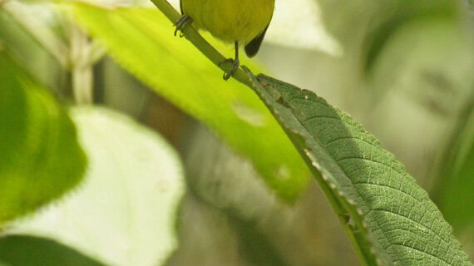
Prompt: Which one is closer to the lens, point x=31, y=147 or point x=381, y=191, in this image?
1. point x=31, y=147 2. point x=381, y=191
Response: 2

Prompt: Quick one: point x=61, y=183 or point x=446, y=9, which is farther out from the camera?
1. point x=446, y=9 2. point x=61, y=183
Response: 1

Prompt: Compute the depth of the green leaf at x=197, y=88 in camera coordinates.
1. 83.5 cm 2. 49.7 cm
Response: 2

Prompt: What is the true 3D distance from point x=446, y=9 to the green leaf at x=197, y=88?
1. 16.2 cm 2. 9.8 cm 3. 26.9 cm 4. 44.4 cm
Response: 3

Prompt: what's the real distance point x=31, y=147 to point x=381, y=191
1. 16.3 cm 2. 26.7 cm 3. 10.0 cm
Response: 1

